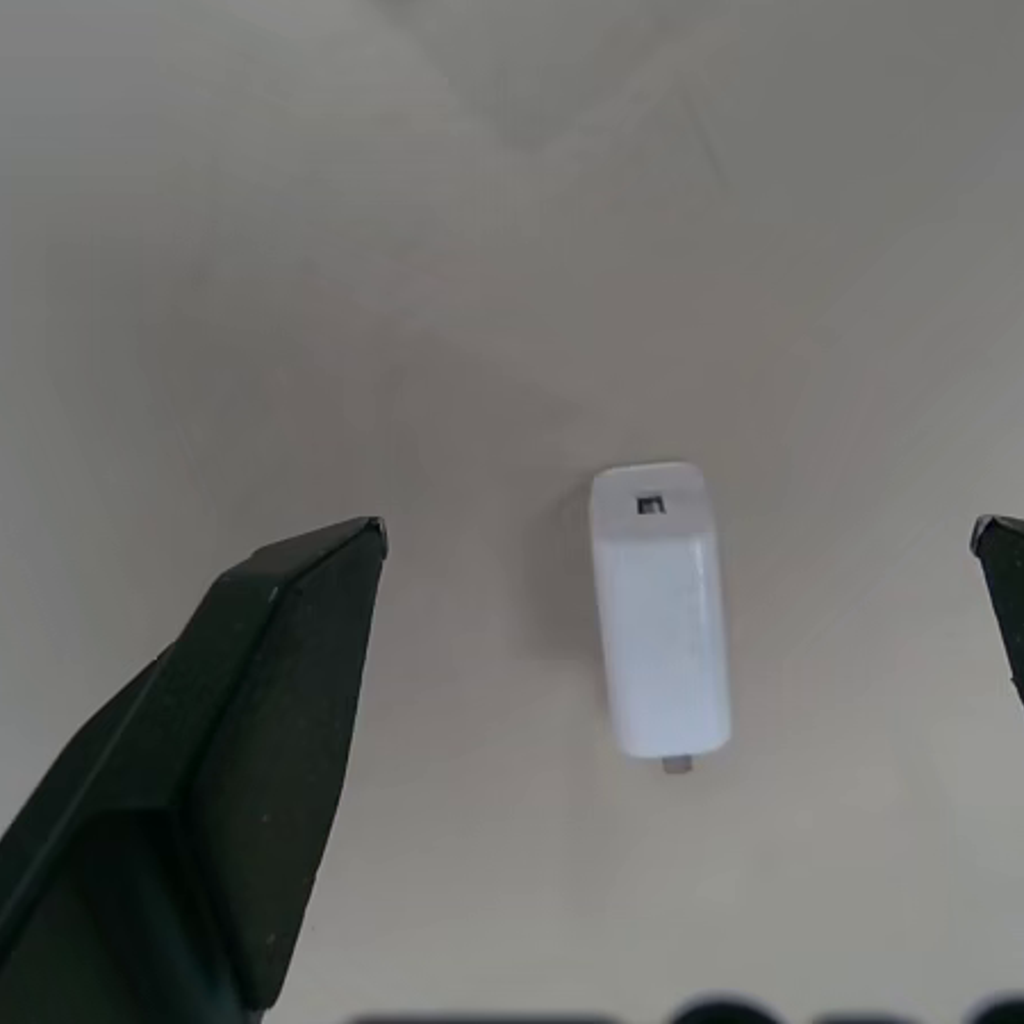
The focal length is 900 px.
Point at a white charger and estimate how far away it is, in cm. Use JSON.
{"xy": [661, 606], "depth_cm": 15.7}
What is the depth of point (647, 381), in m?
0.17
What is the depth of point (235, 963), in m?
0.07
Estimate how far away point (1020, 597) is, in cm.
9.5
